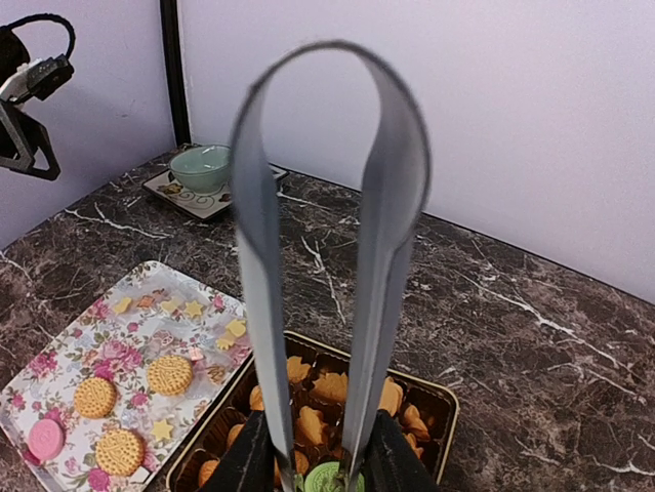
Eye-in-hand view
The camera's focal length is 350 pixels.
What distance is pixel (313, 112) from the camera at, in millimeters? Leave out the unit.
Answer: 628
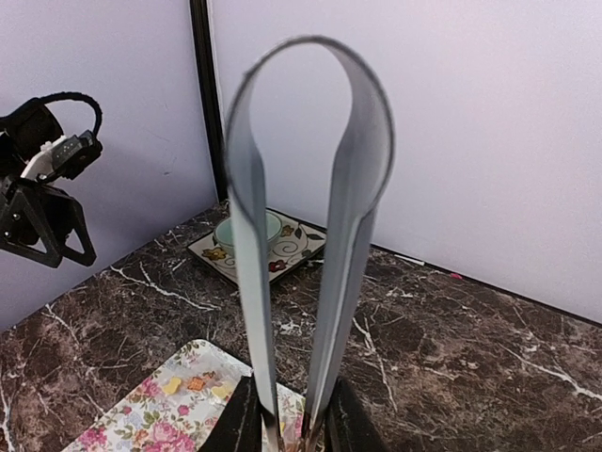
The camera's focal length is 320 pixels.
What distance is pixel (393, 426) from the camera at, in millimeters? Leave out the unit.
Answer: 302
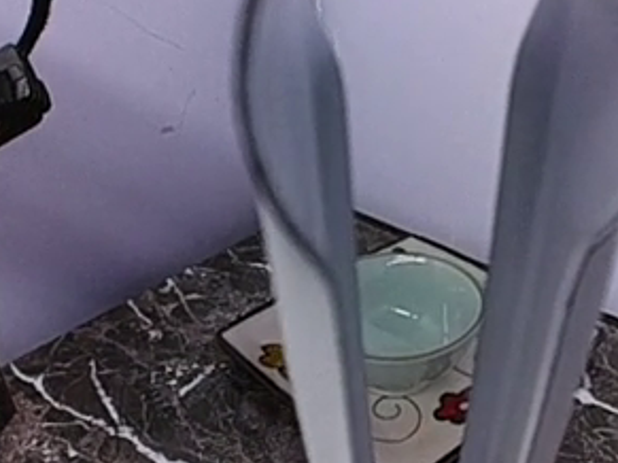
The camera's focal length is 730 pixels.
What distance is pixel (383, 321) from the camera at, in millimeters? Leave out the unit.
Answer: 501
